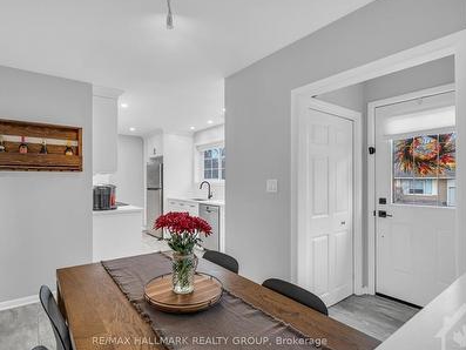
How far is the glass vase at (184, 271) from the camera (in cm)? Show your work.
Edge pixels: (185, 253), (183, 294)
Physical size: about 19.0 cm
Apparent size = sqrt((185 - 183)^2 + (294 - 253)^2) = 41 px
Focal length: about 280 px
Distance from the camera = focal length * physical size / apparent size = 280 * 19.0 / 41 = 129.8 cm
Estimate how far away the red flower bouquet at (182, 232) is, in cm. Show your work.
Edge pixels: (161, 214), (193, 250)
Physical size: about 21.8 cm
Apparent size = sqrt((193 - 161)^2 + (250 - 214)^2) = 48 px
Distance from the camera = focal length * physical size / apparent size = 280 * 21.8 / 48 = 127.2 cm
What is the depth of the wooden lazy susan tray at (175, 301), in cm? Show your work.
Edge pixels: (143, 293), (222, 291)
Physical size: about 35.5 cm
Apparent size = sqrt((222 - 143)^2 + (293 - 291)^2) = 79 px
Distance from the camera = focal length * physical size / apparent size = 280 * 35.5 / 79 = 125.8 cm
